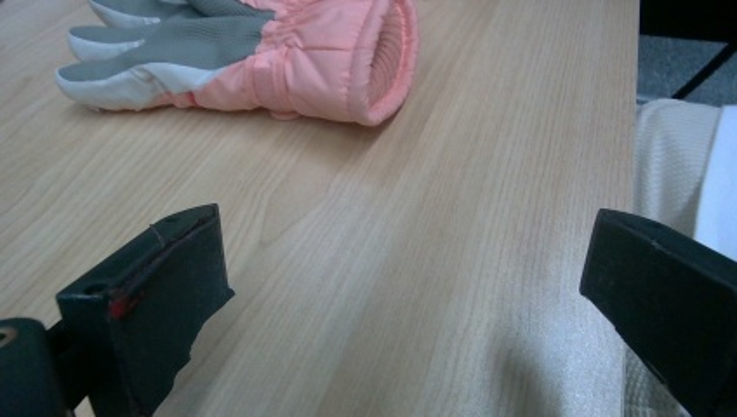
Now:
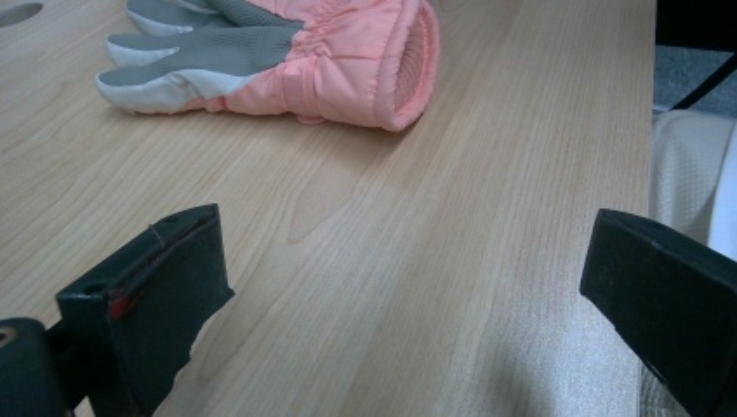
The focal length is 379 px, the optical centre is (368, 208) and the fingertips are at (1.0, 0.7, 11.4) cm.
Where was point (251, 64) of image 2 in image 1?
[220, 56]
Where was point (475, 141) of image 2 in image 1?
[455, 135]
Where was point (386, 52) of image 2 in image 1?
[359, 43]
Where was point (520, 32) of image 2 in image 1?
[502, 21]
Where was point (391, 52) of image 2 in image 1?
[364, 43]
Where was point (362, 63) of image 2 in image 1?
[334, 54]
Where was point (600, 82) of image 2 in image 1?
[583, 72]
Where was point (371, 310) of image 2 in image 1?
[344, 316]
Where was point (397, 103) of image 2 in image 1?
[372, 96]
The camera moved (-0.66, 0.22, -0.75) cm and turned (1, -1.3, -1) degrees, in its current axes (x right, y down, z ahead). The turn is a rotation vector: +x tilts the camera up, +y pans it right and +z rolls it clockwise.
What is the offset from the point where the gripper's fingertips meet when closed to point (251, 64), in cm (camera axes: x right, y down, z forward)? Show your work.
In image 1: (220, 56)
Lens distortion: small
Without the rotation = (220, 56) rotated by (-1, 1.3, 1) degrees = (233, 62)
Shift in x = 233 - 251 = -18 px
Pixels from centre = 233 - 368 = -135 px
Depth = (focal length * move right - pixels from centre * move ahead) / shift = (379 * (-0.66) - (-135) * (-0.75)) / (-18) = (-250.14 - 101.25) / (-18) = -351.39 / (-18) = 19.5 cm
Right of the camera = (x - centre x) * depth / focal length = (251 - 368) * 19.5 / 379 = -6.0 cm
Down from the camera = (y - centre y) * depth / focal length = (64 - 208) * 19.5 / 379 = -7.4 cm
Offset = (right, down, depth) - fingertips = (-6.0, -7.4, 19.5) - (1.0, 0.7, 11.4) = (-7.0, -8.1, 8.1) cm
Would closing now pinch that exact spot? no
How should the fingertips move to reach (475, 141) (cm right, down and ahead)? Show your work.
In image 1: (455, 135)
Lens distortion: small
Without the rotation = (455, 135) rotated by (-1, 1.3, 1) degrees = (465, 143)
Shift in x = 465 - 475 = -10 px
Pixels from centre = 465 - 368 = 97 px
Depth = (focal length * move right - pixels from centre * move ahead) / shift = (379 * (-0.66) - 97 * (-0.75)) / (-10) = (-250.14 - (-72.75)) / (-10) = -177.39 / (-10) = 17.7 cm
Right of the camera = (x - centre x) * depth / focal length = (475 - 368) * 17.7 / 379 = 5.0 cm
Down from the camera = (y - centre y) * depth / focal length = (141 - 208) * 17.7 / 379 = -3.1 cm
Offset = (right, down, depth) - fingertips = (5.0, -3.1, 17.7) - (1.0, 0.7, 11.4) = (4.0, -3.8, 6.3) cm
Would closing now pinch that exact spot? no
